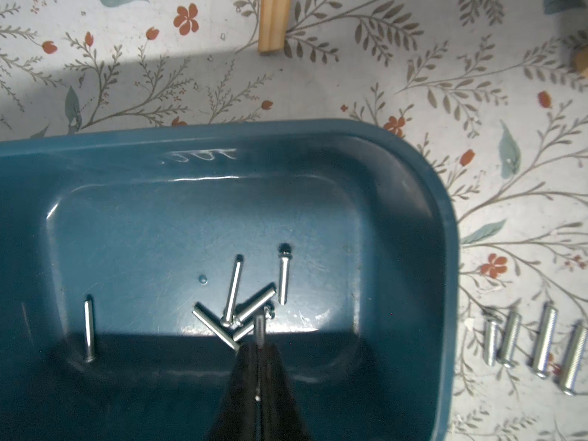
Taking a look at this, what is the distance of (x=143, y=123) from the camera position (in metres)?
0.155

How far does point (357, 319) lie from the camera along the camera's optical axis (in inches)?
6.95

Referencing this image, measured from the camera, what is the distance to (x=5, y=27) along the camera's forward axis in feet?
0.457

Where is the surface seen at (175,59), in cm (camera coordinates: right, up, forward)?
(-7.8, 9.9, 15.2)

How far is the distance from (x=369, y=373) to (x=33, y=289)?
0.229 meters

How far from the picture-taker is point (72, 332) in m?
0.162

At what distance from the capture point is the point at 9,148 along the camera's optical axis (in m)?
0.086

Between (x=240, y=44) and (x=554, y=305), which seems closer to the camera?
(x=240, y=44)

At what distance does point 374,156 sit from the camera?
11.3cm

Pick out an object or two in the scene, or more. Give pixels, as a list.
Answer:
- thin screw [260,326]

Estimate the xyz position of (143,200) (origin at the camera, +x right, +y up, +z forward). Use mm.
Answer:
(-102, 12, 155)

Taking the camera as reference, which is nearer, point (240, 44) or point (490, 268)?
point (240, 44)

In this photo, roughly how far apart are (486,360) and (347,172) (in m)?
0.153

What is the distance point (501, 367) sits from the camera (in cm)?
19.0

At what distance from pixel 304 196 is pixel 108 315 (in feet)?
0.528

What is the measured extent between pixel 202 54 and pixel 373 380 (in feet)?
0.730

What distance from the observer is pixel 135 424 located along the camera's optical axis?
0.149 meters

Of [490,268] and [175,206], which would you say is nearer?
[175,206]
